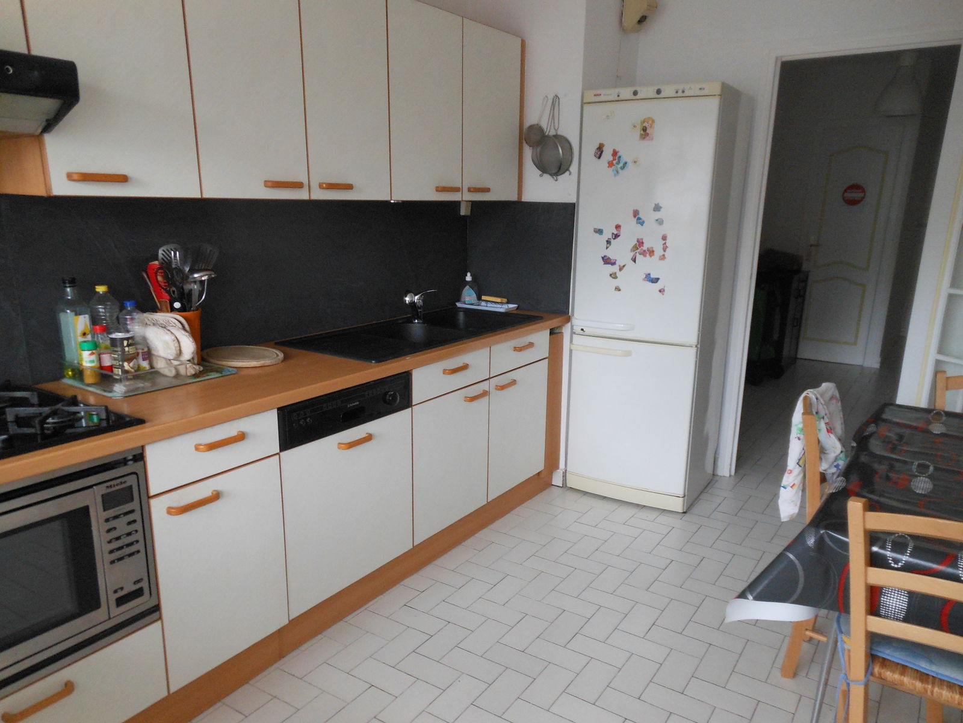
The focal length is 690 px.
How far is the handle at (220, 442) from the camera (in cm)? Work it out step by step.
Opposite edges: (194, 450), (246, 434)
Real span ≈ 14.5 cm
Span in the image = sqrt((246 - 194)^2 + (450 - 434)^2) = 54 px
Distance = focal length * real span / span in the image = 690 * 14.5 / 54 = 185.3 cm
